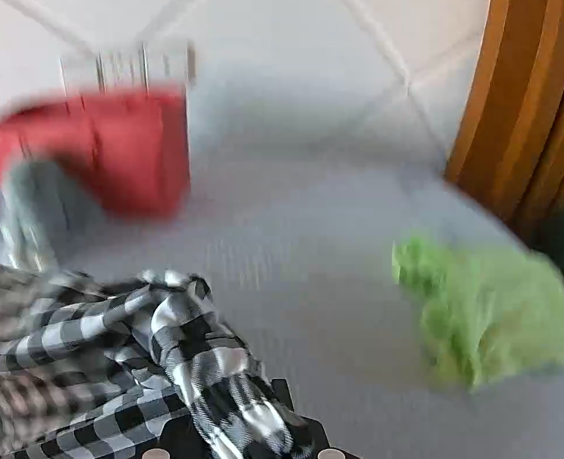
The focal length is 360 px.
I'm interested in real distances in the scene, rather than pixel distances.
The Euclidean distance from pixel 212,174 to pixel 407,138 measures 48.7cm.
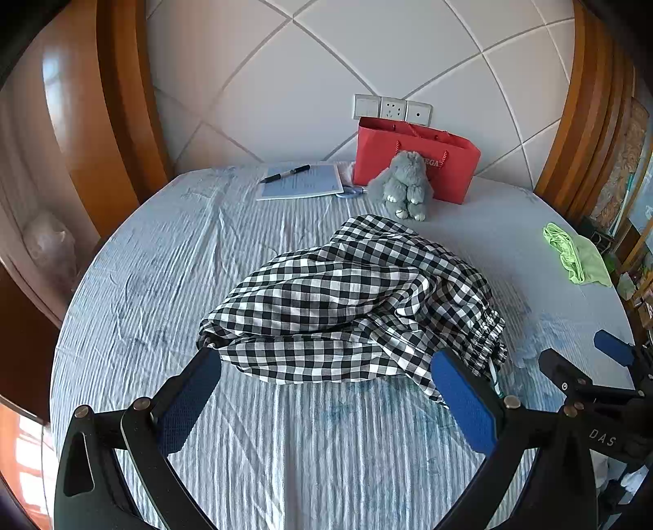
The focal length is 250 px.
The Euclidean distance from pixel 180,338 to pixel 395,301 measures 30.3cm.
